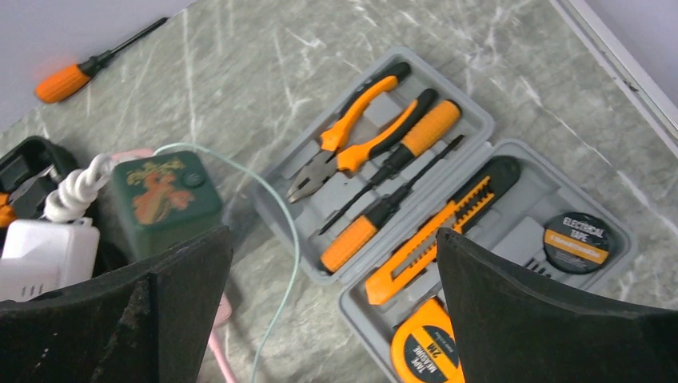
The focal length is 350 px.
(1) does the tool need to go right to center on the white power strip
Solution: no
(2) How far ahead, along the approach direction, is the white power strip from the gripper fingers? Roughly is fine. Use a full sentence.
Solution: The white power strip lies ahead of the gripper tips, along the gripper axis, by 7 cm.
